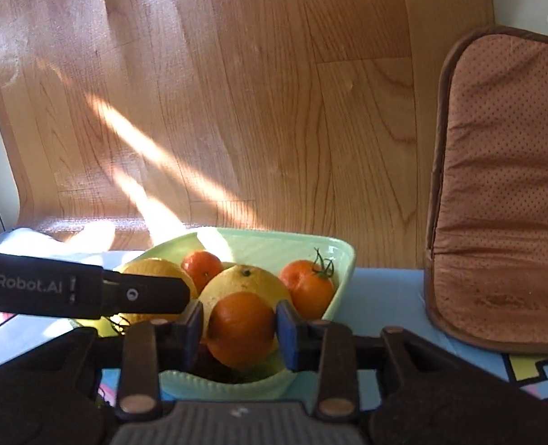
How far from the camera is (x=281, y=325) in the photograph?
0.12 meters

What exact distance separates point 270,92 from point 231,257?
6.51 inches

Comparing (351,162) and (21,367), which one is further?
(351,162)

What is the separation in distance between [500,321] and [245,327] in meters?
0.20

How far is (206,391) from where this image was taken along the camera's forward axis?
12.1 centimetres

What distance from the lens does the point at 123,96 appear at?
1.209ft

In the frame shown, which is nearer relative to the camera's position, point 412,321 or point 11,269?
point 11,269

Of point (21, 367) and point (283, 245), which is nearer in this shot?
point (21, 367)

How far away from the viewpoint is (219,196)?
399 mm

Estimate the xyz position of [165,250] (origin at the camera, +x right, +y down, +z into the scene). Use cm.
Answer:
(-10.0, 2.6, 30.1)

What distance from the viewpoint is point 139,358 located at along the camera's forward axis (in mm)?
69

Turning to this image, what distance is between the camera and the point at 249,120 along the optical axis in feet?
1.11

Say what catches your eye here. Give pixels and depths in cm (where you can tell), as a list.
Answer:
- small mandarin [239, 328]: 13.1 cm
- brown seat cushion [515, 191]: 27.1 cm
- pale green square bowl [340, 255]
- green stem [321, 267]: 24.3 cm

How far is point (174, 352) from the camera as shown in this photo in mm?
88

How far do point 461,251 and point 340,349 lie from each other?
0.937ft

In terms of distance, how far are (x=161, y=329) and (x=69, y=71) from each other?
0.45 metres

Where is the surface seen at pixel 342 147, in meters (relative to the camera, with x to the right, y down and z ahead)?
(0.070, -0.075, 0.332)

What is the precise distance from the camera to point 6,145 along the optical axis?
0.49m
